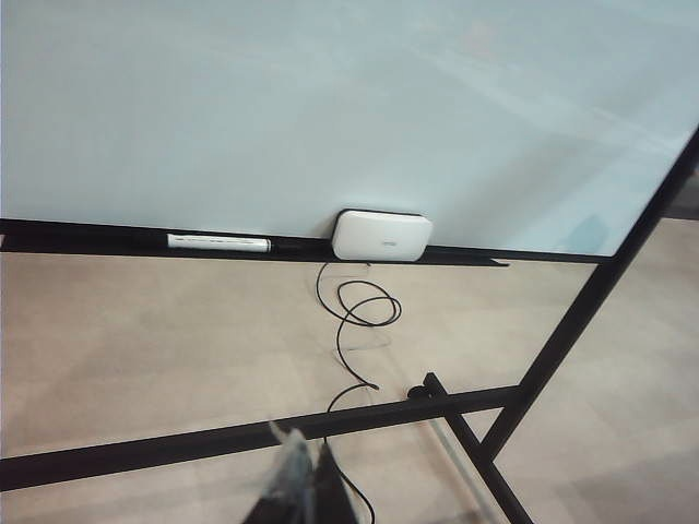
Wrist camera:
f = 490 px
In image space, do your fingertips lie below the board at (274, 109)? Yes.
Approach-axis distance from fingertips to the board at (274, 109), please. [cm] Around 43.0cm to go.
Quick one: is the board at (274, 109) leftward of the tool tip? Yes
